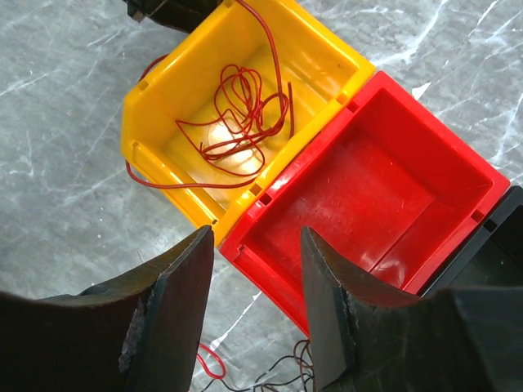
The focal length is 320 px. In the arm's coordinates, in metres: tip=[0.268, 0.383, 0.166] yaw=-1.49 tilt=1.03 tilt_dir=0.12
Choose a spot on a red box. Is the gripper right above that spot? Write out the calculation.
Red box: pixel (368, 196)
Spot straight below the gripper: (274, 239)
Error right in the picture ≈ 0.085 m
Error up in the picture ≈ 0.038 m
Picture right, in the arm's axes = (cos(yaw), sin(yaw)) = (cos(-1.49), sin(-1.49)) = (0.081, -0.997)
Picture up, in the arm's axes = (-sin(yaw), cos(yaw)) = (0.997, 0.081)
Move = error right × picture right + error up × picture up = 0.085 × (0.081, -0.997) + 0.038 × (0.997, 0.081) = (0.045, -0.082) m
Goal = tip + move = (0.268, 0.383) + (0.045, -0.082) = (0.313, 0.301) m
Distance to move = √(0.045² + (-0.082)²) = 0.094 m
Lined up (within 0.02 m)? 0.094 ≥ 0.02, so no
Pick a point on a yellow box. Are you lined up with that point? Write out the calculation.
Yellow box: pixel (164, 98)
Spot straight below the gripper: (274, 239)
Error right in the picture ≈ -0.084 m
Error up in the picture ≈ 0.109 m
Picture right, in the arm's axes = (cos(yaw), sin(yaw)) = (cos(-1.49), sin(-1.49)) = (0.081, -0.997)
Picture up, in the arm's axes = (-sin(yaw), cos(yaw)) = (0.997, 0.081)
Move = error right × picture right + error up × picture up = -0.084 × (0.081, -0.997) + 0.109 × (0.997, 0.081) = (0.102, 0.093) m
Goal = tip + move = (0.268, 0.383) + (0.102, 0.093) = (0.370, 0.476) m
Distance to move = √(0.102² + 0.093²) = 0.138 m
Lined up (within 0.02 m)? 0.138 ≥ 0.02, so no
